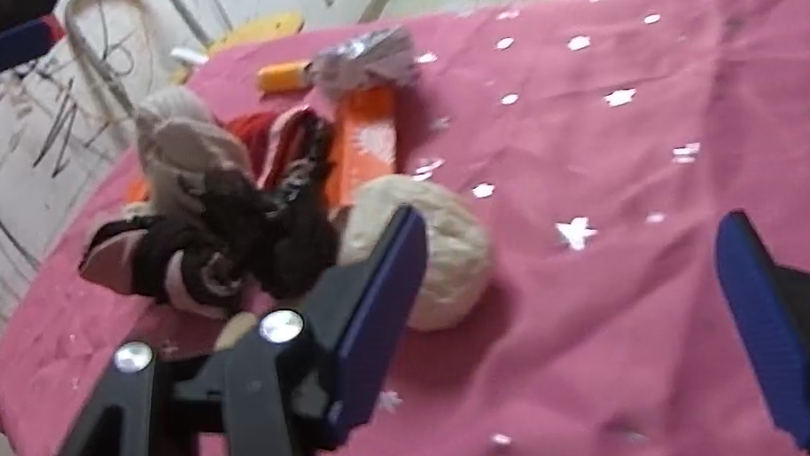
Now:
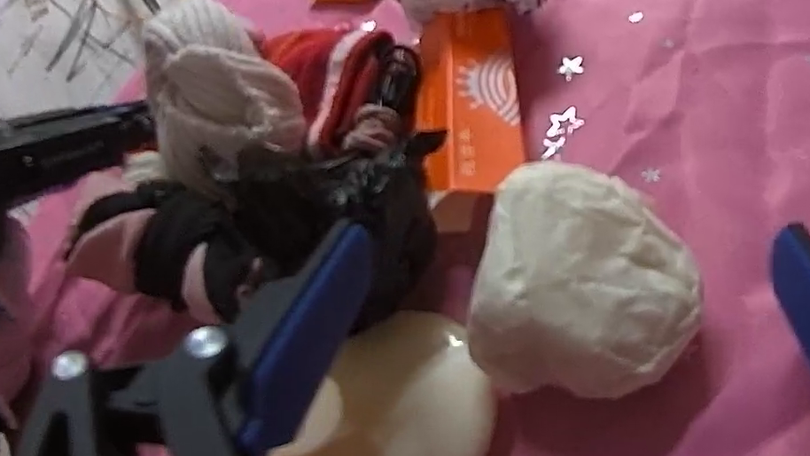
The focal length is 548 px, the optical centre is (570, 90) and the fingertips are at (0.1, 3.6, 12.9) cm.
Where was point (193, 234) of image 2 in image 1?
[173, 245]
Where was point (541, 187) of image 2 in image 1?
[379, 187]
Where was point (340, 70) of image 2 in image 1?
[278, 138]
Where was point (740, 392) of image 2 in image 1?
[530, 326]
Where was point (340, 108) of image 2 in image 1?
[278, 165]
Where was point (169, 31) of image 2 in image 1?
[155, 109]
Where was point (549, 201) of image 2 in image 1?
[383, 195]
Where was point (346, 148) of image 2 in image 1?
[283, 191]
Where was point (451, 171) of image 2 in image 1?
[343, 194]
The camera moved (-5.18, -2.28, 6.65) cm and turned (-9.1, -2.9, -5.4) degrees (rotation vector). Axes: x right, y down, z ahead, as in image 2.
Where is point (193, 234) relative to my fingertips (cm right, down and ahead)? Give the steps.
Same point in image 1: (173, 245)
Lens distortion: large, but it has little effect on this depth
Without the rotation = (173, 245) rotated by (9.1, 2.9, 5.4) degrees = (215, 117)
Parallax in y = 117 - 234 = -117 px
Pixels from centre = 117 - 90 = 27 px
Depth = (focal length · move down - pixels from centre · move ahead) / parallax = (548 · (-2.28) - 27 · 6.65) / (-117) = (-1249.44 - 179.55) / (-117) = -1428.99 / (-117) = 12.2 cm
Right of the camera ≈ -10.5 cm
Down from the camera ≈ 4.0 cm
From the fingertips = (right, down, depth) - fingertips = (-10.5, 4.0, 12.2) - (0.1, 3.6, 12.9) = (-10.6, 0.4, -0.7) cm
Would closing now pinch that exact spot? no
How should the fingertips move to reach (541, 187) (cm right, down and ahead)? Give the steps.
Same point in image 1: (379, 187)
Lens distortion: too large to triangulate
Estimated depth ≈ 12.1 cm
Right of the camera = (x - centre x) · depth / focal length = (541 - 570) · 12.1 / 548 = -0.6 cm
Down from the camera = (y - centre y) · depth / focal length = (187 - 90) · 12.1 / 548 = 2.1 cm
From the fingertips = (right, down, depth) - fingertips = (-0.6, 2.1, 12.1) - (0.1, 3.6, 12.9) = (-0.7, -1.5, -0.8) cm
Would closing now pinch that exact spot? maybe
